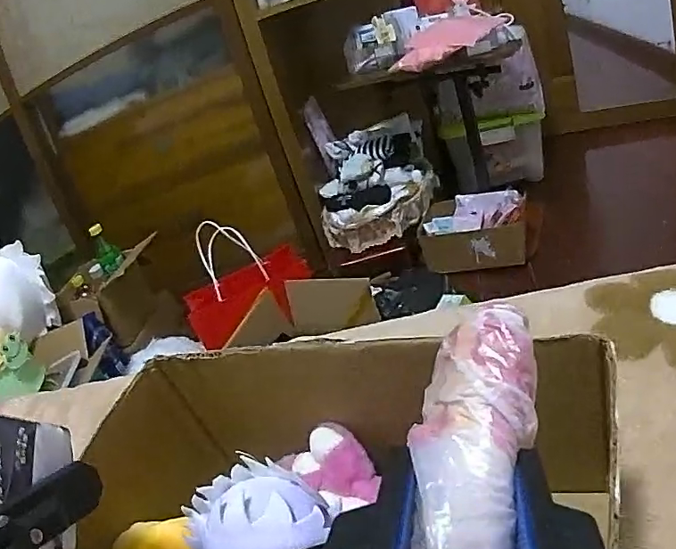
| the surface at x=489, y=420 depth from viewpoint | 10.7 cm |
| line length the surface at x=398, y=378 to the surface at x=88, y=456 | 16.4 cm |
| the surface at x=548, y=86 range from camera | 171.8 cm |
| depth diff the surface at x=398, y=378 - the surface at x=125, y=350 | -91.0 cm |
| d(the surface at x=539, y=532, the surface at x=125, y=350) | 118.8 cm |
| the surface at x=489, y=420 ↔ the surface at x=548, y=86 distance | 187.3 cm |
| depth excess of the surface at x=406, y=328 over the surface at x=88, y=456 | 18.5 cm |
